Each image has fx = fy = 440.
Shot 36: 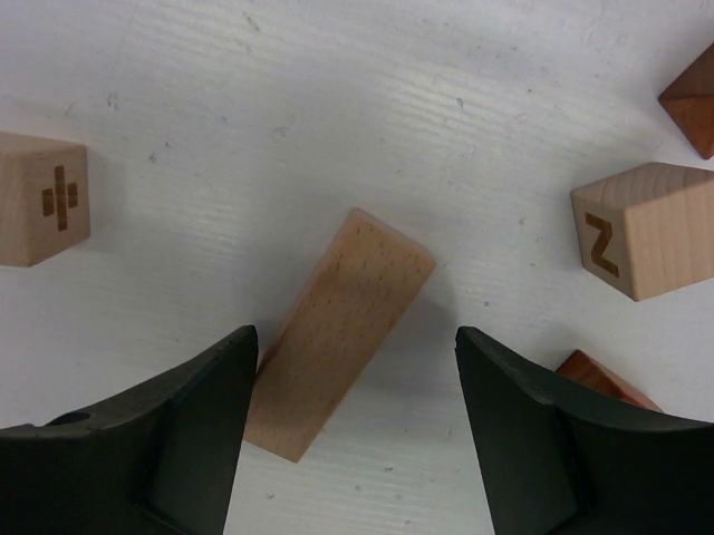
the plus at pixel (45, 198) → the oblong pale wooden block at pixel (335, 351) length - 9.6 cm
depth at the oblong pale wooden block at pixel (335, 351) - 14.7 cm
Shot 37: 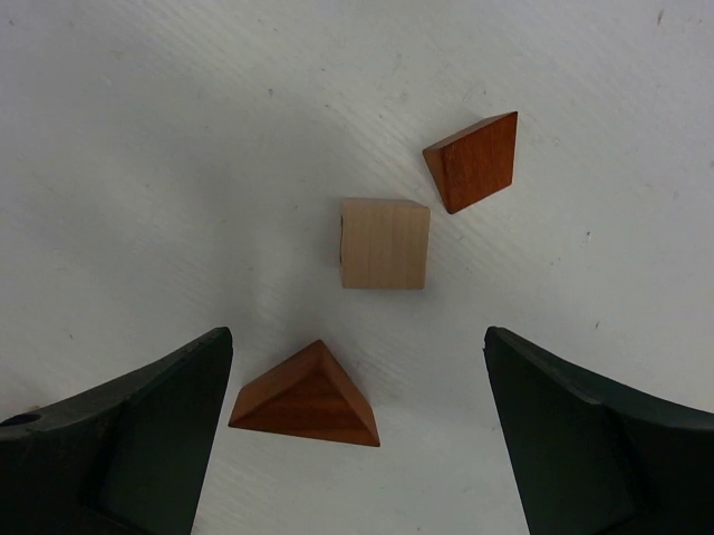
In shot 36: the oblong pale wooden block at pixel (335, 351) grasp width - 3.1 cm
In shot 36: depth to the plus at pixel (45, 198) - 12.1 cm
